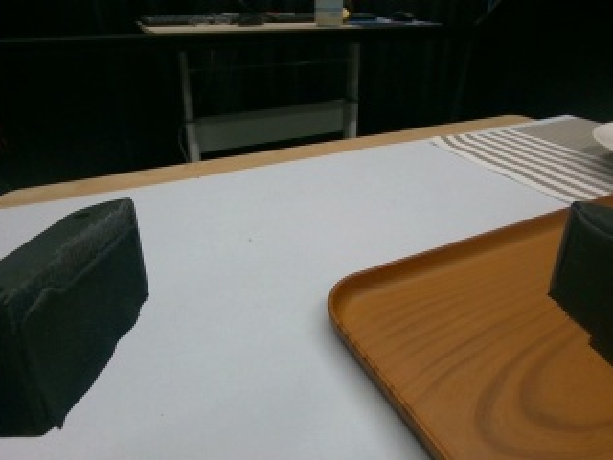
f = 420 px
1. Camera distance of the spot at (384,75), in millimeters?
About 1759 mm
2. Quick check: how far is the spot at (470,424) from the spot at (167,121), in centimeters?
About 168.2 cm
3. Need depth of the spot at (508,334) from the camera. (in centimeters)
About 23.3 cm
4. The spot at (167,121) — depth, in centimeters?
About 165.9 cm
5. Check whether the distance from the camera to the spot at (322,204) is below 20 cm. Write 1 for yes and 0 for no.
0
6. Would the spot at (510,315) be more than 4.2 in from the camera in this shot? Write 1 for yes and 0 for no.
1
